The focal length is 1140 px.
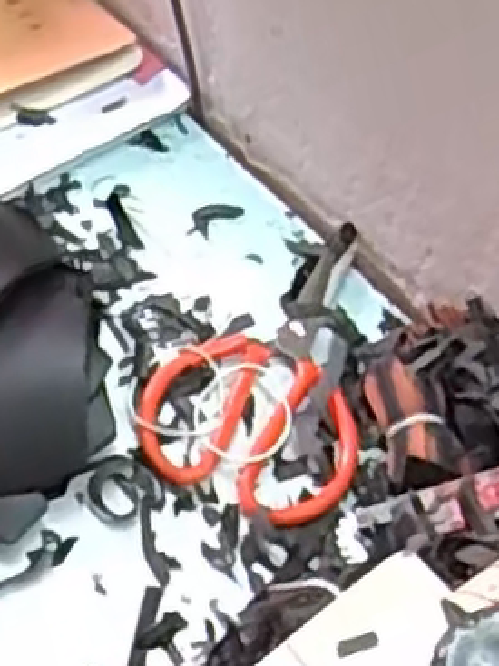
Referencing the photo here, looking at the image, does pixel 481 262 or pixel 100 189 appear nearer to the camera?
pixel 481 262

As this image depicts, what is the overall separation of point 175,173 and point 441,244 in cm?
18.0

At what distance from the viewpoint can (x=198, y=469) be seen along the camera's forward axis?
1.959 ft

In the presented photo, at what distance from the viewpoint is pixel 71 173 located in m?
0.700

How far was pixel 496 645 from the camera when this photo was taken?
170 mm

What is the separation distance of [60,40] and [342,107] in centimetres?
21.3

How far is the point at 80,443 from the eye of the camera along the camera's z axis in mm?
577

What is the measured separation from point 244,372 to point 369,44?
19.1cm

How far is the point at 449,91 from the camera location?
0.567 m

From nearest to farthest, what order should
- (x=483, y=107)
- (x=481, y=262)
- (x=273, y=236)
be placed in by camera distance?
(x=483, y=107), (x=481, y=262), (x=273, y=236)

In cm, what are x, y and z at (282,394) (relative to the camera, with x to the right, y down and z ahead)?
(1.8, 3.3, 62.6)

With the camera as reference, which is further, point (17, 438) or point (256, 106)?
point (256, 106)

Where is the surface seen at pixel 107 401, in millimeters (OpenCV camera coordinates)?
(-74, 35, 598)

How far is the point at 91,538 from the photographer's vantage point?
0.570 m

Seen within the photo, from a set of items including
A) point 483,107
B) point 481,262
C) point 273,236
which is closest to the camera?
point 483,107

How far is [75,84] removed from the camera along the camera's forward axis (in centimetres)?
72.3

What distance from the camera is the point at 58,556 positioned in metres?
0.563

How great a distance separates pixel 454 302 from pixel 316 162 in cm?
12.2

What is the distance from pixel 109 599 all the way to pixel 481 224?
268mm

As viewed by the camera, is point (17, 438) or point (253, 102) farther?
point (253, 102)

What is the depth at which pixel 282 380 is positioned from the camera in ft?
2.070

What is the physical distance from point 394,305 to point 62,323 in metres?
0.202

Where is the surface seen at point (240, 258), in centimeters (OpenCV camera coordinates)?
(-0.5, -4.5, 68.3)
